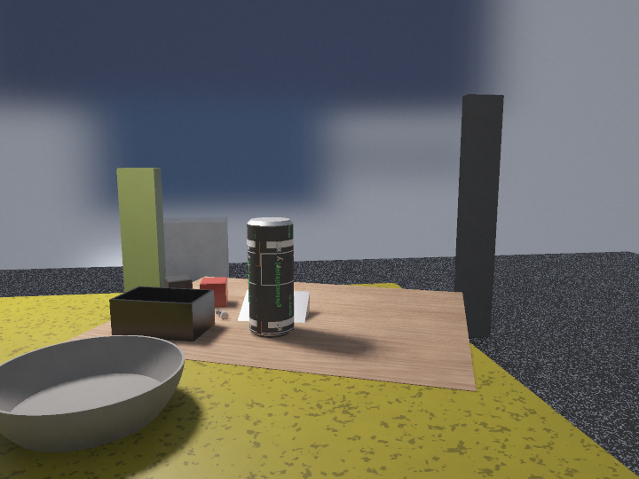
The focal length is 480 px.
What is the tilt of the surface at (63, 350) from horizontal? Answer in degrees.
77 degrees
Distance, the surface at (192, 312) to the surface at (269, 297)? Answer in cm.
8.7 centimeters
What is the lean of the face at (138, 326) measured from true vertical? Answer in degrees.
0 degrees
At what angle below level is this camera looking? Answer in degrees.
9 degrees
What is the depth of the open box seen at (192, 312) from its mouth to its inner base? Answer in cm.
4.1 centimeters
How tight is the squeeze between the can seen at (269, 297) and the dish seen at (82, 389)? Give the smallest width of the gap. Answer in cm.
12.6 centimeters
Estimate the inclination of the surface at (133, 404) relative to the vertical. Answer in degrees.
11 degrees
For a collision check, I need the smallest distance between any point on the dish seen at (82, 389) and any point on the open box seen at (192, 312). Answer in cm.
8.5 centimeters
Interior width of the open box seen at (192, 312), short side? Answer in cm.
5.6 centimeters
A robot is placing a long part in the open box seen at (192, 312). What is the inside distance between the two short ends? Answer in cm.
9.5 centimeters
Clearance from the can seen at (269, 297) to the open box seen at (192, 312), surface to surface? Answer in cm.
5.0 centimeters
